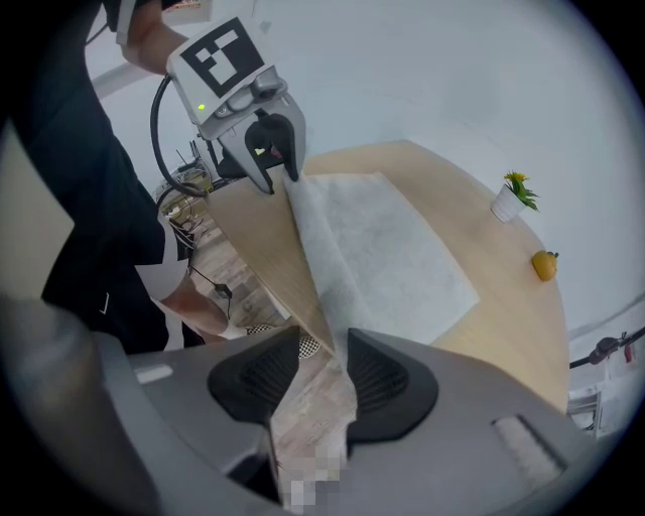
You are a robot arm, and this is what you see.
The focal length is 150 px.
### i need the depth for the surface at x=413, y=183
[cm] Format: JSON
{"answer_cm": 31.0}

### How far off is the surface at x=422, y=129 from whoever took this picture, in cm? Format: JSON
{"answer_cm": 58.3}

### the surface at x=325, y=174 vs the surface at x=358, y=263, which is further away
Format: JSON
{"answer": "surface at x=325, y=174"}

### Compared with the surface at x=420, y=272, is the surface at x=439, y=315 closer to the camera? Format: JSON
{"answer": true}

### Find the depth of the surface at x=373, y=258. [cm] Format: JSON
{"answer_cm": 16.8}

